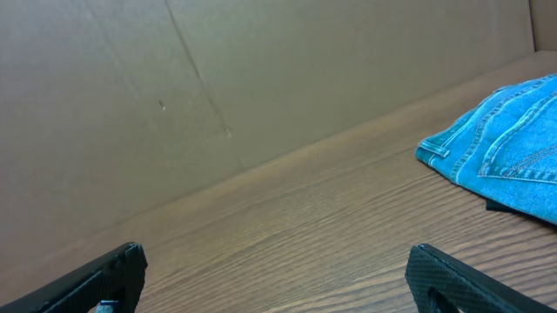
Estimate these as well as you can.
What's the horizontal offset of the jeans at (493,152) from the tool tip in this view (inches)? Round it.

right 10 in

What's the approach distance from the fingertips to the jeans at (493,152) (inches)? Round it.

approximately 9 in

